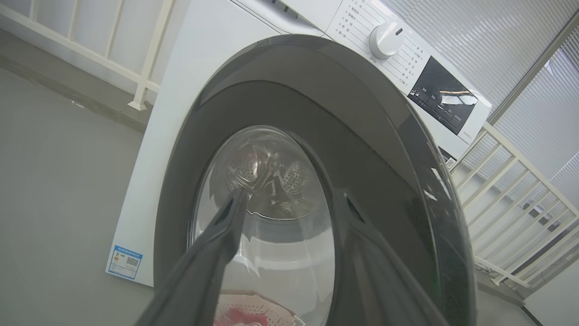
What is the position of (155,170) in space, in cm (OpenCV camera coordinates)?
(-25.4, -0.4, 41.3)

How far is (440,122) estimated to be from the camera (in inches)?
16.10

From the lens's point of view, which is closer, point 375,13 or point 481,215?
point 375,13

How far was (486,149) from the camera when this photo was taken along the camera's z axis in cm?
131.3

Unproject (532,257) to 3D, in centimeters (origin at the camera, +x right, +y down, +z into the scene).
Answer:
(183.8, 64.6, 155.7)

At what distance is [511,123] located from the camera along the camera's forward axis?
134.5cm

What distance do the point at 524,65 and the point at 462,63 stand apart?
406mm

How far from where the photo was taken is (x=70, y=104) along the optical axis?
3.017ft

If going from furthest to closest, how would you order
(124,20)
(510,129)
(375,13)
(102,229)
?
(510,129), (124,20), (102,229), (375,13)

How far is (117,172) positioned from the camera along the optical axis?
79.8cm

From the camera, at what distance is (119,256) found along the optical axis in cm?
50.8

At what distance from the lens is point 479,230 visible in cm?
151.7

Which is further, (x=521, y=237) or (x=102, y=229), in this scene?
(x=521, y=237)

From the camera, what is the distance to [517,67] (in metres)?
1.233

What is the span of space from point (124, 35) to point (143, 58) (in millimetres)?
120

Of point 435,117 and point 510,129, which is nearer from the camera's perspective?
point 435,117

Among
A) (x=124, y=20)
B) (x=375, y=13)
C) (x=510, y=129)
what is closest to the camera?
(x=375, y=13)

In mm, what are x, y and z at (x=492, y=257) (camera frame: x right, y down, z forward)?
(1510, 634, 1570)

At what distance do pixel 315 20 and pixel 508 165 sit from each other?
1627 millimetres

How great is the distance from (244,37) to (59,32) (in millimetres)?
1320

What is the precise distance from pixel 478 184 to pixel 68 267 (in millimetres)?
1998

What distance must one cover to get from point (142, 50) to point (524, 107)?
2.212 metres

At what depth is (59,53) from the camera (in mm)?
1041
